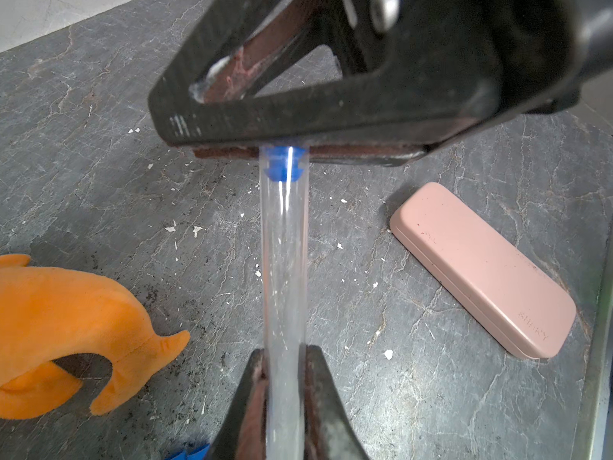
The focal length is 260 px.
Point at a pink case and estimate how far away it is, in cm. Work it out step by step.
Pixel: (505, 291)
Edge pixels: (458, 301), (511, 244)
Span in pixels = sqrt((511 - 458)^2 + (301 - 244)^2) = 78 px
True span: about 7.3 cm
Distance from the camera = focal length * true span / span in pixels = 260 * 7.3 / 78 = 24.3 cm
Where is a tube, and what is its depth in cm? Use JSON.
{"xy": [280, 344], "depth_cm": 8.2}
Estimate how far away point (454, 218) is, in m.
0.253
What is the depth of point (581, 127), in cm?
38.2
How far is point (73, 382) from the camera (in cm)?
18.1
